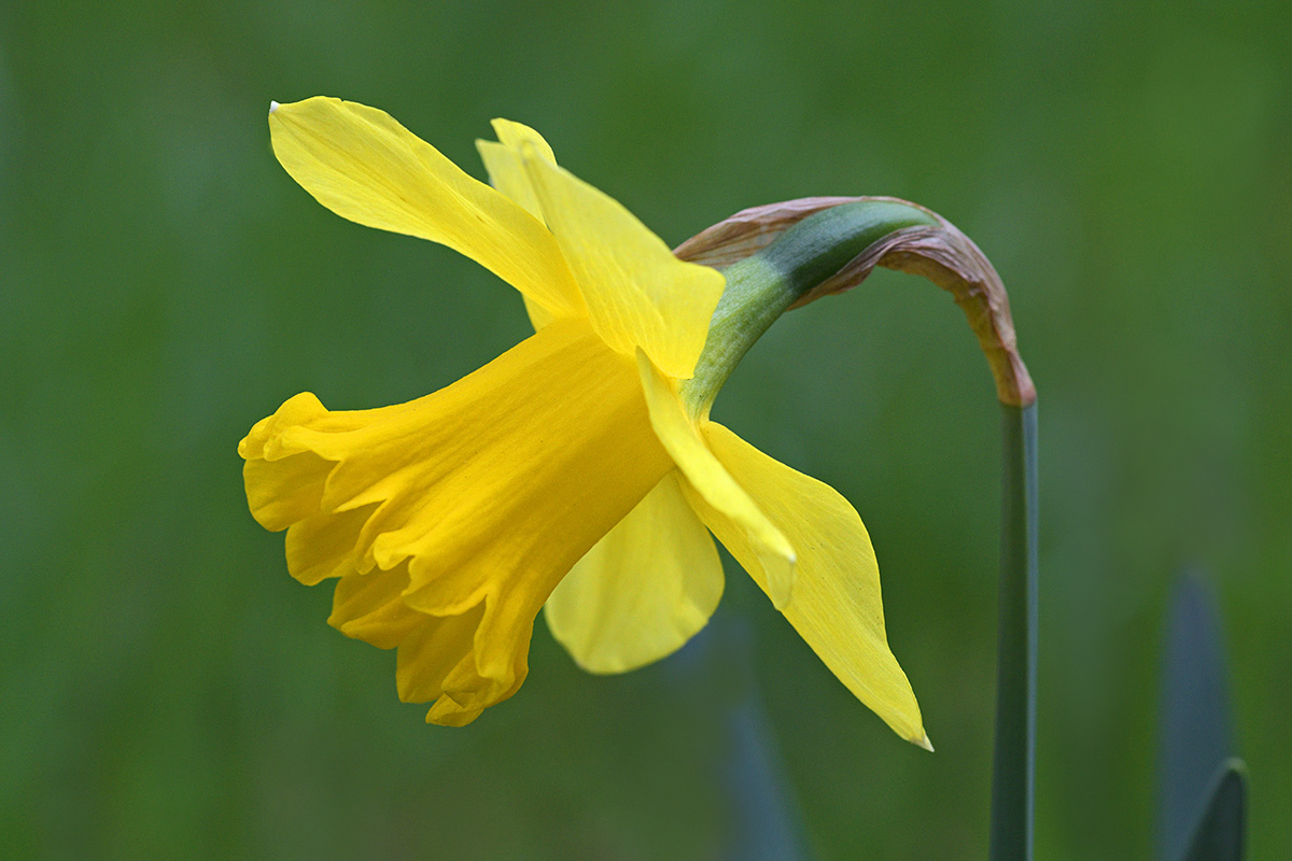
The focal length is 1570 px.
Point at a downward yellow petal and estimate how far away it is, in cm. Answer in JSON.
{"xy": [818, 575], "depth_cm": 14.6}
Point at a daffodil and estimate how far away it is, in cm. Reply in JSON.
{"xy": [548, 449], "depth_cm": 14.8}
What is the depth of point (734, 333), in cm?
14.6
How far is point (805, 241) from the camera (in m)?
0.148
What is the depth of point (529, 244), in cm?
14.5
